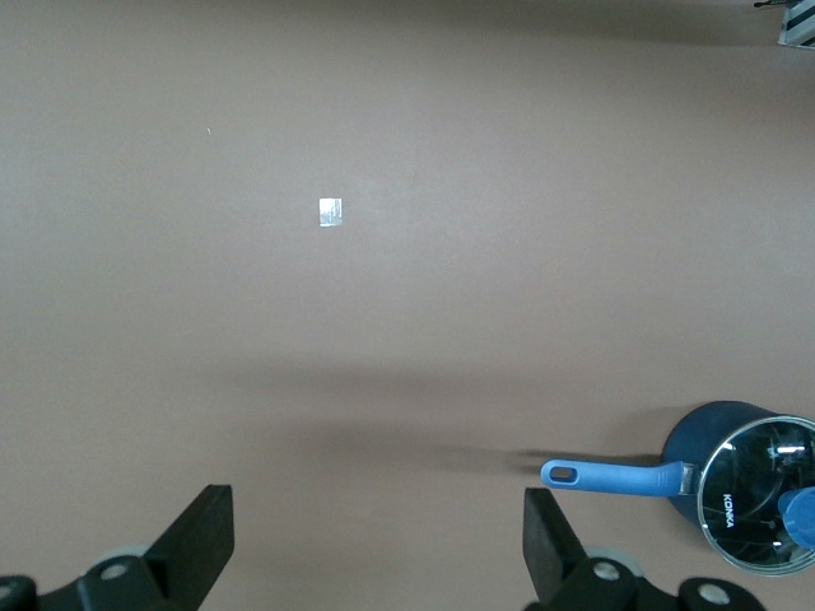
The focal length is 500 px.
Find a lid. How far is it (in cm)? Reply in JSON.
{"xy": [765, 461], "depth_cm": 49.6}
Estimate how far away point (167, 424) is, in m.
0.561
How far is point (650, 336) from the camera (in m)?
0.575
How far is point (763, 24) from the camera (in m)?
0.553
